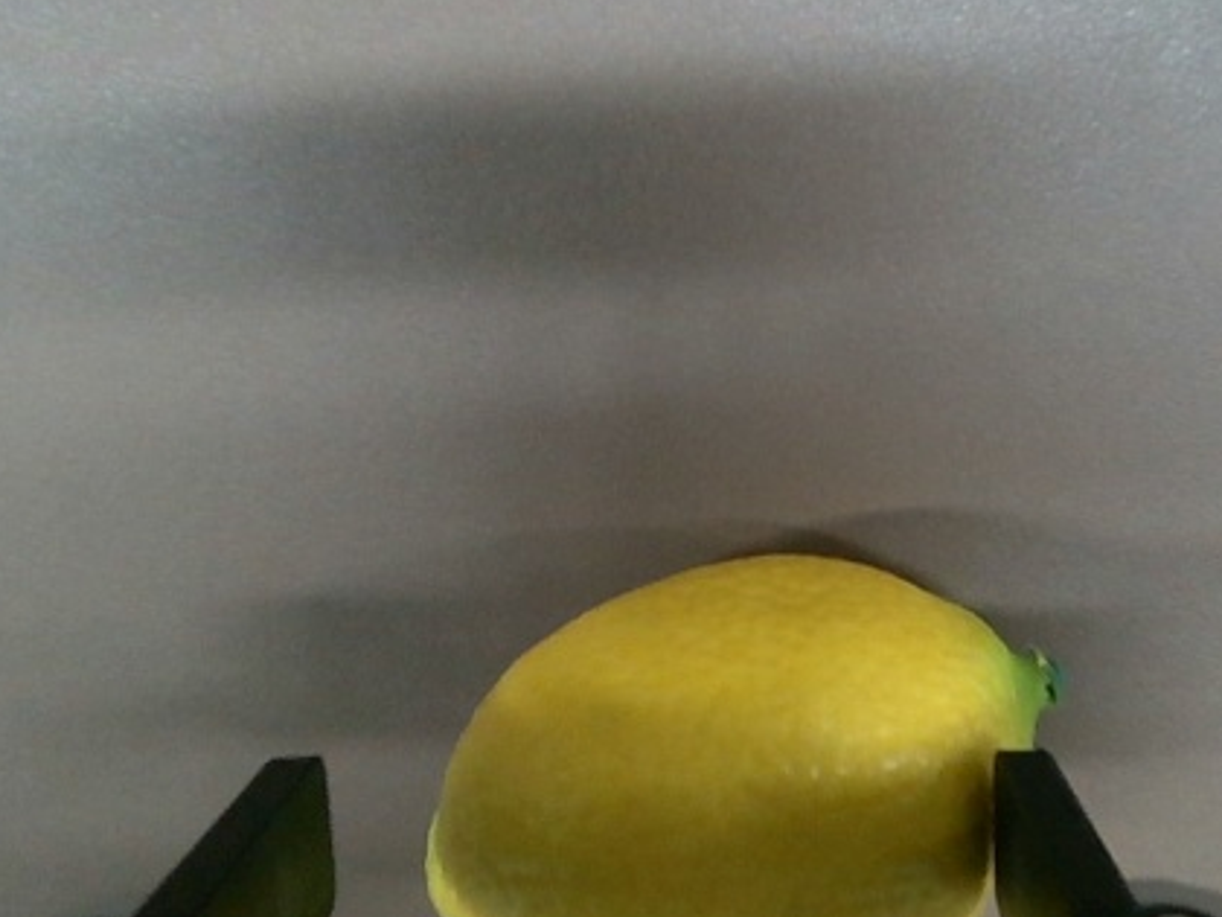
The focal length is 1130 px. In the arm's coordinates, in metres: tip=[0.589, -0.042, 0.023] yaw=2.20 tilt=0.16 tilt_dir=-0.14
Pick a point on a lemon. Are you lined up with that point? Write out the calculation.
Lemon: at (708, 842)
Spot straight below the gripper: (662, 769)
Offset right in the picture ~ 0.011 m
Offset up in the picture ~ 0.010 m, after correcting for the viewing angle (in raw pixels, the point is below the landing spot)
Picture right, in the arm's axes = (cos(yaw), sin(yaw)) = (cos(2.20), sin(2.20)) = (-0.589, 0.808)
Picture up, in the arm's axes = (-sin(yaw), cos(yaw)) = (-0.808, -0.589)
Move = offset right * picture right + offset up * picture up = 0.011 * (-0.589, 0.808) + 0.010 * (-0.808, -0.589) = (-0.015, 0.003) m
New position = tip + move = (0.589, -0.042) + (-0.015, 0.003) = (0.574, -0.039) m
Distance to move = sqrt((-0.015)**2 + 0.003**2) = 0.015 m
Lined up (within 0.02 m)? 0.015 < 0.02, so yes
